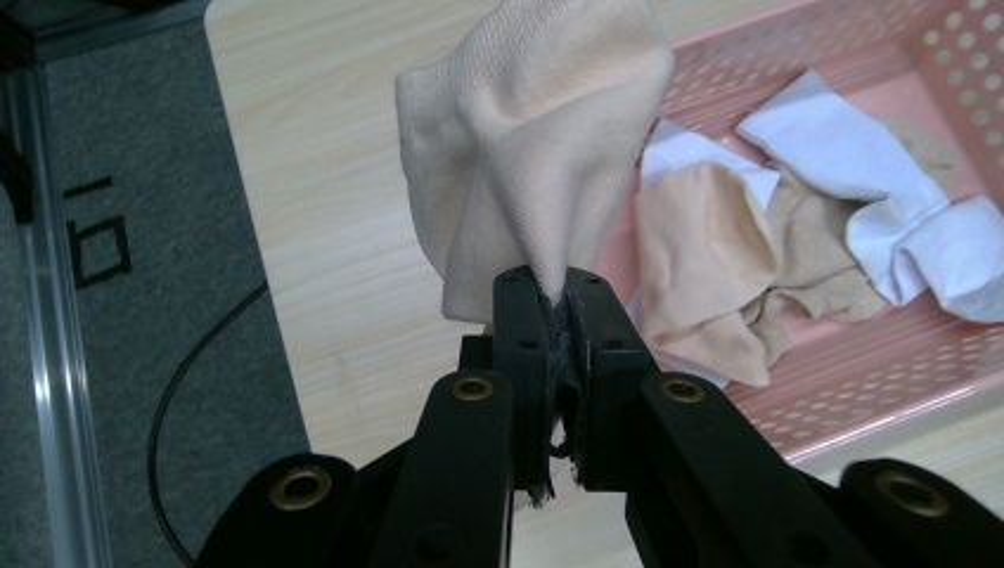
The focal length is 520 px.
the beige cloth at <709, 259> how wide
70 mm.
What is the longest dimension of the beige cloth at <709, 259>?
113 mm.
